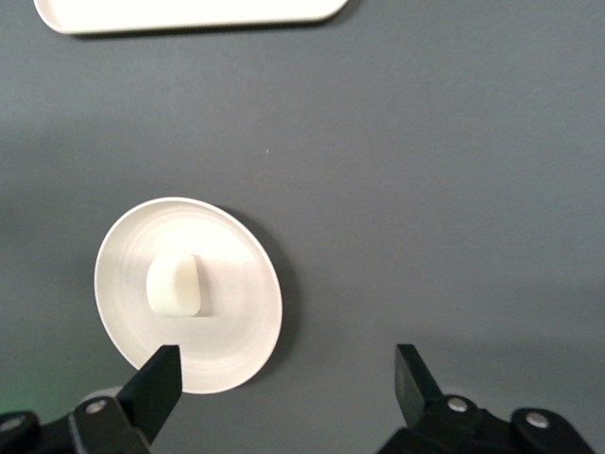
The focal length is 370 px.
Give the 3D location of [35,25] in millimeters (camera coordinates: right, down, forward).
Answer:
(-269, -203, 363)

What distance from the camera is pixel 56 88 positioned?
14.57 inches

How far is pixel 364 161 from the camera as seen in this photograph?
0.324 m

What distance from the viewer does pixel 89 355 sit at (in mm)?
423

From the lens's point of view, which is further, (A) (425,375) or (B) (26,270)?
(B) (26,270)

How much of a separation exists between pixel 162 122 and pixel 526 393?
16.78 inches

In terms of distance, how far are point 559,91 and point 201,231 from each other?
1.074 feet

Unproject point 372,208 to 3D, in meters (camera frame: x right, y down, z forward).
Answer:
(0.061, -0.018, 0.329)

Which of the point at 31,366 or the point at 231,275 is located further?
the point at 31,366

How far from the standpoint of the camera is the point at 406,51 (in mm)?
301

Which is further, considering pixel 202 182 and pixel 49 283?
pixel 49 283

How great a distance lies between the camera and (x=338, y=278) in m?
0.347

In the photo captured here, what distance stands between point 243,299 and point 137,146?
0.186 meters

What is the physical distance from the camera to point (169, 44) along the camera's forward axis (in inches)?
13.36

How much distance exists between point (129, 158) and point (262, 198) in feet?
0.473

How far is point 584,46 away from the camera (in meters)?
0.277

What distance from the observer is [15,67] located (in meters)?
0.375
